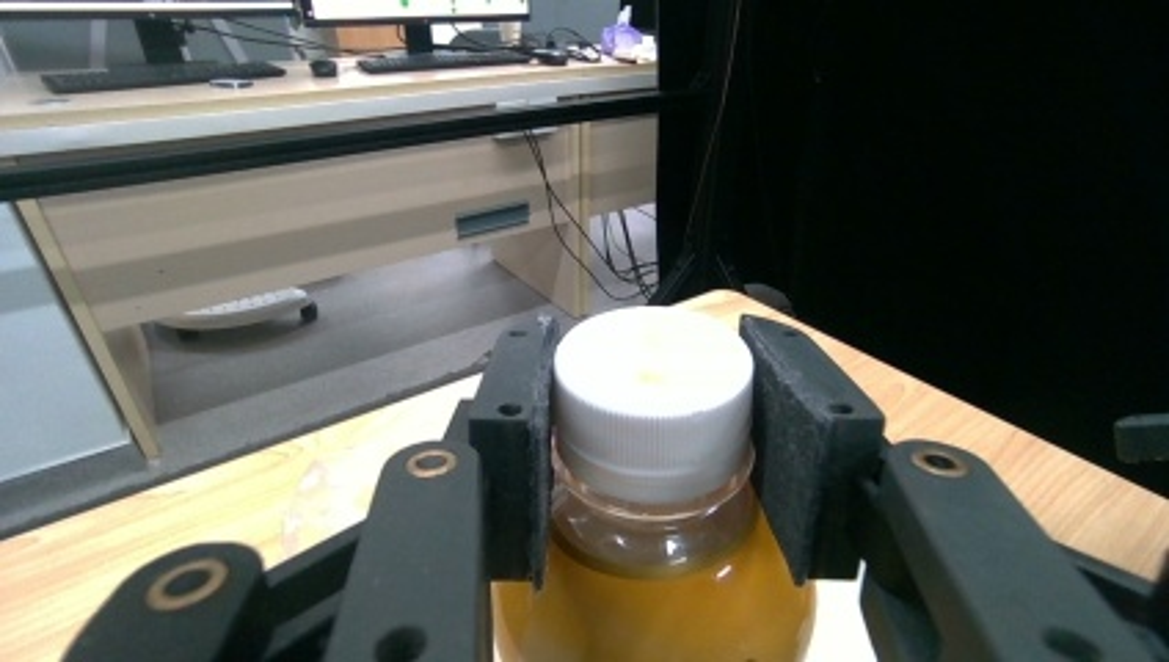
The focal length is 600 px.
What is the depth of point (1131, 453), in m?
0.326
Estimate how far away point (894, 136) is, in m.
1.273
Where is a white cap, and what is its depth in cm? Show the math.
Location: (654, 365)
Edge pixels: (555, 405), (748, 405)
Size in the image = 748 - 555 = 193 px
Physical size ≈ 2.8 cm
Depth = focal length × physical size / size in the image = 600 × 2.8 / 193 = 8.7 cm
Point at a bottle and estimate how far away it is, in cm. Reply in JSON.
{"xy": [668, 588], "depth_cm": 8.6}
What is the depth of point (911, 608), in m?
0.064
